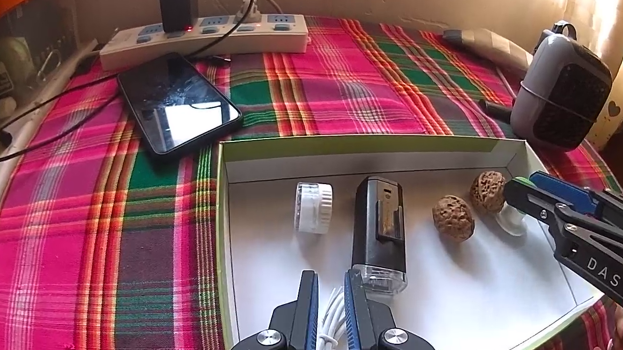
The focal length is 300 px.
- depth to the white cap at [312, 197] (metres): 0.151
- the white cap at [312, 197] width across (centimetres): 1.9
